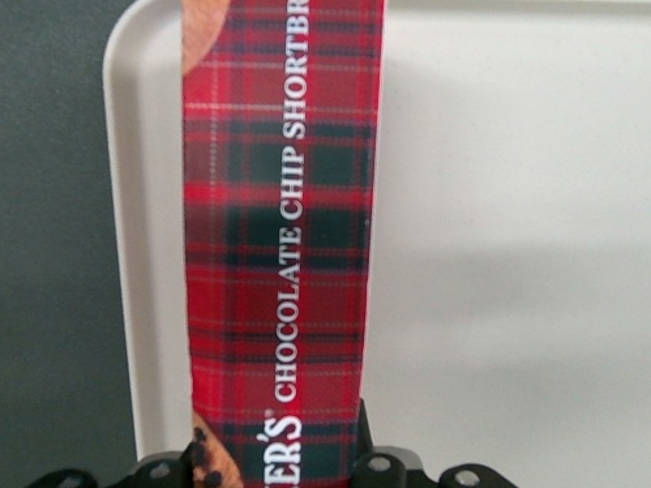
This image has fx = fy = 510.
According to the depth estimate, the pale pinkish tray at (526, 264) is 229 millimetres from the camera.
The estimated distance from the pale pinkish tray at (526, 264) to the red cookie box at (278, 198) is 164 millimetres.
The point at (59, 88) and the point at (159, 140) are 41 millimetres apart.
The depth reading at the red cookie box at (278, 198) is 101 millimetres.
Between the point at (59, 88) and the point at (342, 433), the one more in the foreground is the point at (342, 433).
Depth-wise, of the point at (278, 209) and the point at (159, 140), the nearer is the point at (278, 209).
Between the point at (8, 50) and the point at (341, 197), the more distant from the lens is the point at (8, 50).
